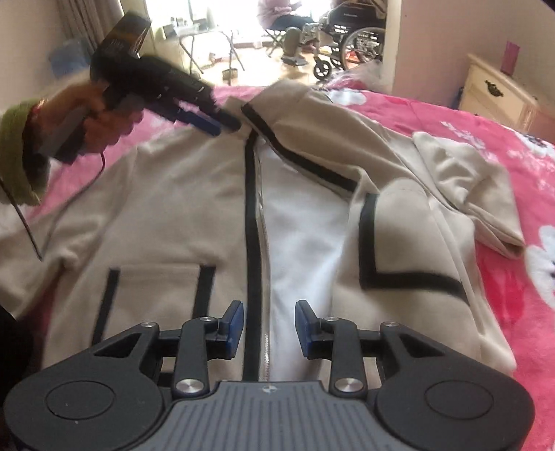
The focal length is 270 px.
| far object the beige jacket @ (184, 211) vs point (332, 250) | The beige jacket @ (184, 211) |
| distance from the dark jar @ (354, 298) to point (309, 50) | Not found |
